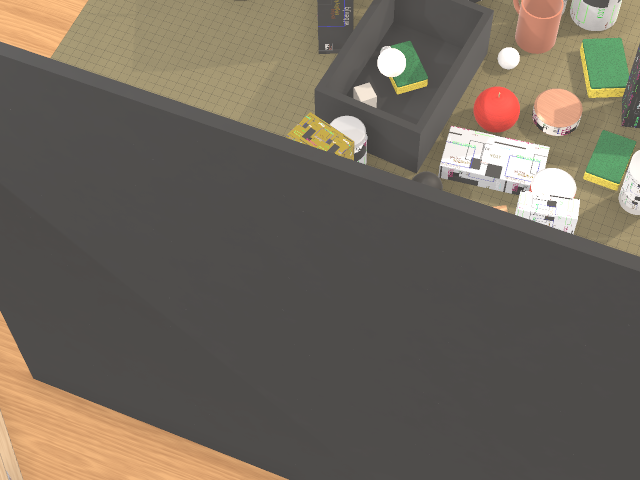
gripper opening for the bulb seen at (391, 62) (meters):
0.05
the sponge seen at (609, 160) span across (meters):
0.06
spatial distance the bulb seen at (391, 62) to the ball seen at (508, 58) (meters):
0.23
estimated depth of the bulb seen at (391, 62) (meters):
2.27
